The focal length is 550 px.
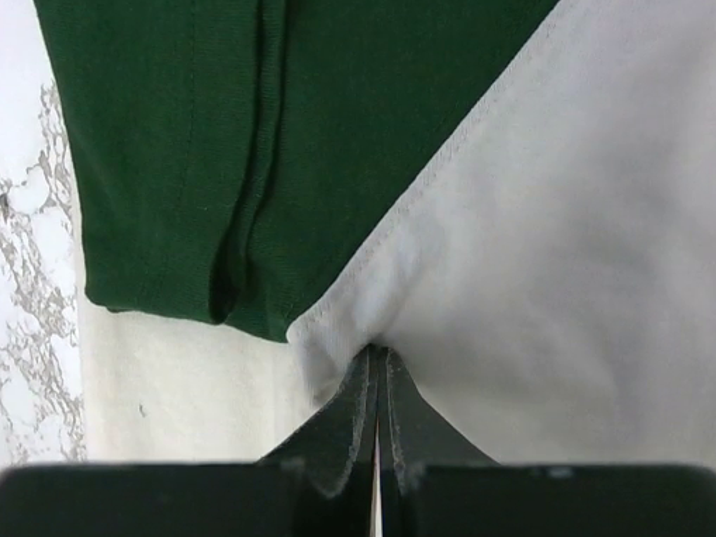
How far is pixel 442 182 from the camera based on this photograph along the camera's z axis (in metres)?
0.132

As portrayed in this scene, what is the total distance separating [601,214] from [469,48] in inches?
1.89

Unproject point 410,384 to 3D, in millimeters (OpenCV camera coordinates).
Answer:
(11, 25, 116)

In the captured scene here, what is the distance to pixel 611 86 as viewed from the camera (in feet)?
0.383

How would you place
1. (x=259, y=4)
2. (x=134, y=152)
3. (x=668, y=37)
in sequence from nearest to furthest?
(x=668, y=37) → (x=259, y=4) → (x=134, y=152)

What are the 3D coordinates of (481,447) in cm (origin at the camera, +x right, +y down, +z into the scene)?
(3.4, 4.9, 14.5)

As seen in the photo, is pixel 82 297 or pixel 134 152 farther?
pixel 82 297

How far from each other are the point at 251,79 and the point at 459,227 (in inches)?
2.49

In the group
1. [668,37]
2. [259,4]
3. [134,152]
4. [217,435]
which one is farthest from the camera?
[217,435]

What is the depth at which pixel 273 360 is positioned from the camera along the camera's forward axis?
171mm

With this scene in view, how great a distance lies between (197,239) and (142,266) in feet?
0.071

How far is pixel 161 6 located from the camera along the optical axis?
14.3 cm

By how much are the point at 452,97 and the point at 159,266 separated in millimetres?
90

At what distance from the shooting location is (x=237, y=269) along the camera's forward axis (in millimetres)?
151

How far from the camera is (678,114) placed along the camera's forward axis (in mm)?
114

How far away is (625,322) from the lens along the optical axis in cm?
12.6

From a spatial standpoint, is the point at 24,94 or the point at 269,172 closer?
the point at 269,172

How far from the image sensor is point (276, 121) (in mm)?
141

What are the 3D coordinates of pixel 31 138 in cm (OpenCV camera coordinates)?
(-11.5, -4.6, 20.0)

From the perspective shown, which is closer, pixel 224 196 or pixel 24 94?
pixel 224 196

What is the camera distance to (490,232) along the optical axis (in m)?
0.131

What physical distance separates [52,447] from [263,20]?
0.192 metres

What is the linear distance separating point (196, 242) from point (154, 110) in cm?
3.7
